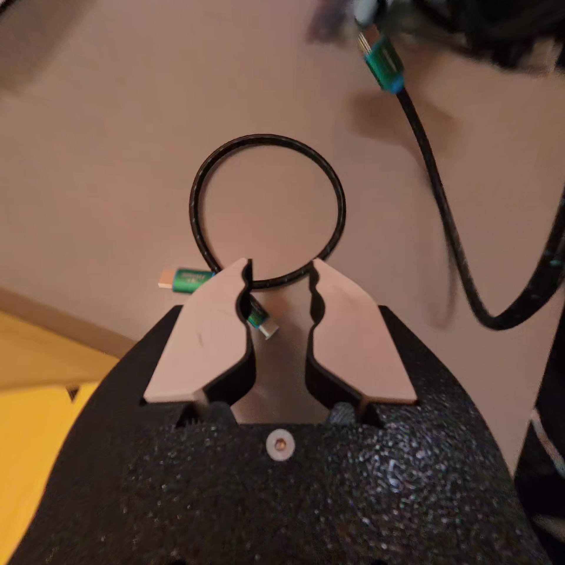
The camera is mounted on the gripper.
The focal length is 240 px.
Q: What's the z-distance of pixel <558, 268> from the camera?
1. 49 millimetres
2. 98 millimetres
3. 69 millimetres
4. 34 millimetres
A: 3.
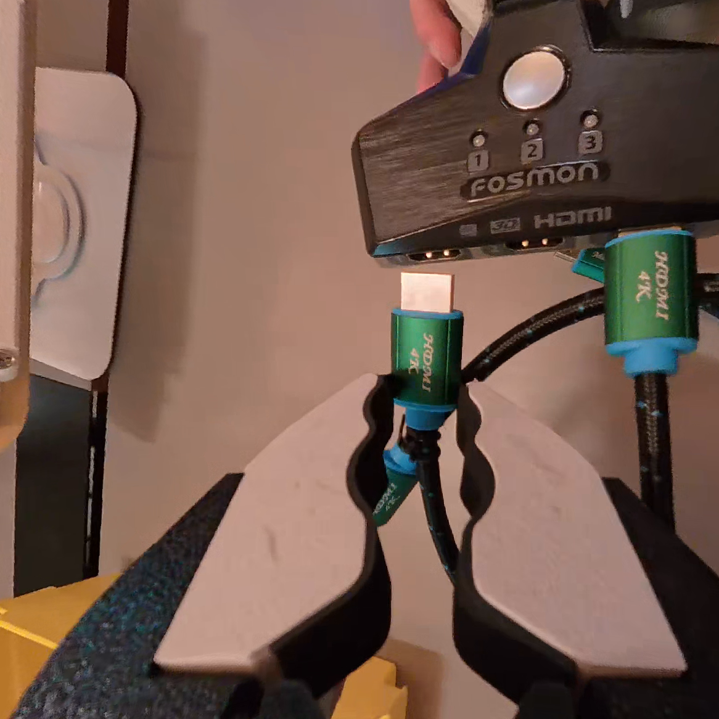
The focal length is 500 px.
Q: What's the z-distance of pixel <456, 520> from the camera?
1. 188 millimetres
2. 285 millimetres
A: 2.
